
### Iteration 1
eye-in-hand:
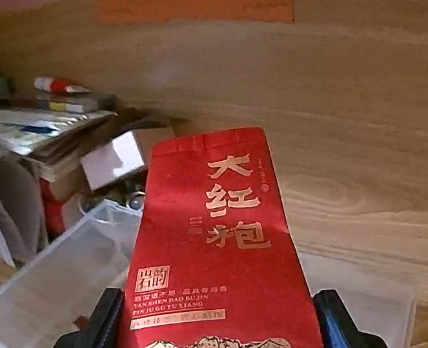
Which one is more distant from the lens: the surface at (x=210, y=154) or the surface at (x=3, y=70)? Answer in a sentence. Ranking the surface at (x=210, y=154) and the surface at (x=3, y=70) by depth, the farther comes out as the surface at (x=3, y=70).
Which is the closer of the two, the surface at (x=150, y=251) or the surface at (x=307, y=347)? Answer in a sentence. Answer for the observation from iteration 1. Comparing the surface at (x=150, y=251) with the surface at (x=307, y=347), the nearer to the camera is the surface at (x=307, y=347).

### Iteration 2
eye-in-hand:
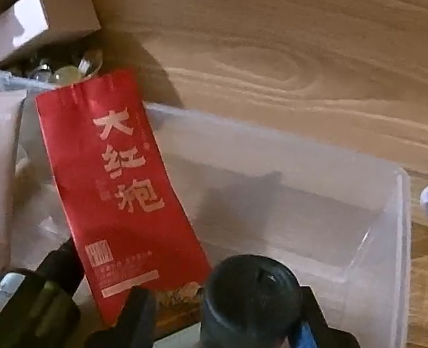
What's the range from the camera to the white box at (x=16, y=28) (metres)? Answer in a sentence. Seen from the camera, the white box at (x=16, y=28) lies at a depth of 0.258 m.
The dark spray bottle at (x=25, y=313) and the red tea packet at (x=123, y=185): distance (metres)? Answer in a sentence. The real-world distance between the dark spray bottle at (x=25, y=313) and the red tea packet at (x=123, y=185) is approximately 0.077 m.
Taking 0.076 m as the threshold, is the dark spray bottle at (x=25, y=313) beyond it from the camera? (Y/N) Y.
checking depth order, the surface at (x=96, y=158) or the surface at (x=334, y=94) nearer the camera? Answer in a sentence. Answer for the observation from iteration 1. When the surface at (x=96, y=158) and the surface at (x=334, y=94) are compared by distance to the camera, the closer is the surface at (x=334, y=94).
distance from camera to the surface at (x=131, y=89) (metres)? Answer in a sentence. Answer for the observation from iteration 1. The camera is separated from the surface at (x=131, y=89) by 0.416 m.
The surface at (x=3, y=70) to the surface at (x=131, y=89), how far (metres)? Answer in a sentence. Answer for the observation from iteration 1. A string stretched from the surface at (x=3, y=70) to the surface at (x=131, y=89) would measure 0.230 m.
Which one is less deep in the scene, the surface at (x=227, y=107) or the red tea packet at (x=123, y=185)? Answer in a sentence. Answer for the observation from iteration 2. Between the red tea packet at (x=123, y=185) and the surface at (x=227, y=107), the nearer to the camera turns out to be the red tea packet at (x=123, y=185).
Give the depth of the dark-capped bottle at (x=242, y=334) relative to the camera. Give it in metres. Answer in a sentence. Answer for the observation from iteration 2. Seen from the camera, the dark-capped bottle at (x=242, y=334) lies at a depth of 0.095 m.
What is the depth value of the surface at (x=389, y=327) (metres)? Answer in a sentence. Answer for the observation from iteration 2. The surface at (x=389, y=327) is at a depth of 0.114 m.
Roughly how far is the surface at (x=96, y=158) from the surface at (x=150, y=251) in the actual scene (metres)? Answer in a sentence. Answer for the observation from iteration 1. The estimated distance from the surface at (x=150, y=251) to the surface at (x=96, y=158) is 0.267 m.
